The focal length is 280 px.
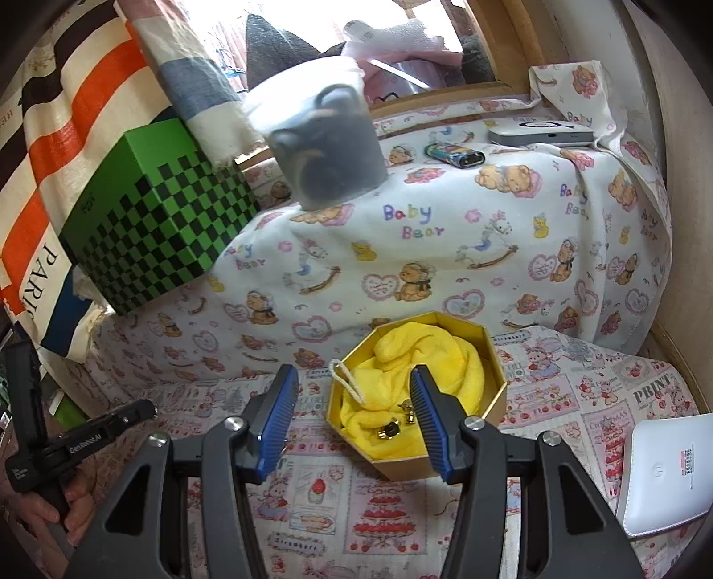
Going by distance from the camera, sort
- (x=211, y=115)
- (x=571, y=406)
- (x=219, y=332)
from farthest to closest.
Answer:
1. (x=219, y=332)
2. (x=211, y=115)
3. (x=571, y=406)

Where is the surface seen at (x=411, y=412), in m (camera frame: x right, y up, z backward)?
(0.041, -0.081, -0.181)

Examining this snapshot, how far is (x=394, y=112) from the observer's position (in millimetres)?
243

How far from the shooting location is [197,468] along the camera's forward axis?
0.06 m

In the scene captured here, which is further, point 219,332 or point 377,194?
point 219,332

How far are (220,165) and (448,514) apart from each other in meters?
0.31

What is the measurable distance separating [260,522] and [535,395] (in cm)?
23.0

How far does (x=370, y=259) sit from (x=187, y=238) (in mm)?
139

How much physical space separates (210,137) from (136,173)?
0.07 meters

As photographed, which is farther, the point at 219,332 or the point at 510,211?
the point at 219,332

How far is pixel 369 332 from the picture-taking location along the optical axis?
238 mm

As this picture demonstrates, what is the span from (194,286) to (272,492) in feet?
0.63

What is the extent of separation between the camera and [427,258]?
186 mm

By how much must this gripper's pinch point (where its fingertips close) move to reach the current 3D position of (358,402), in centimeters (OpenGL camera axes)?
(0.2, -3.3, -4.7)

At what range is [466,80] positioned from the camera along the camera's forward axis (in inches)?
10.53

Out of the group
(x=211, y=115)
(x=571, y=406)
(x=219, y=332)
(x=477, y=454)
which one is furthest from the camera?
(x=219, y=332)

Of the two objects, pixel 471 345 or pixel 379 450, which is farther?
pixel 471 345

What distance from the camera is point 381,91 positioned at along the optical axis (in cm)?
27.3

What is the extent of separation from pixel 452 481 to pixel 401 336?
15.0cm

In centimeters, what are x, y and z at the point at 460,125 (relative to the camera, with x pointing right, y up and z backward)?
(10.5, 17.2, -21.4)

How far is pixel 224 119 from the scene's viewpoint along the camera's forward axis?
0.17 m

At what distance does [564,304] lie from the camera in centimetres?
20.0

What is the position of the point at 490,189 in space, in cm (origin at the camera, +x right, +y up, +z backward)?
(8.7, 7.1, -14.9)

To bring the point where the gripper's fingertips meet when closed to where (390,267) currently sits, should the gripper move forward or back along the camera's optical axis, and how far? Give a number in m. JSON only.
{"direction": "forward", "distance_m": 0.068}

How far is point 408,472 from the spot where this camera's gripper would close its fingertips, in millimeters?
77

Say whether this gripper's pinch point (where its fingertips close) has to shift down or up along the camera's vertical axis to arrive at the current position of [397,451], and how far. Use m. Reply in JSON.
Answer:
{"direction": "down", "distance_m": 0.056}

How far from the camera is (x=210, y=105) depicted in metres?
0.16
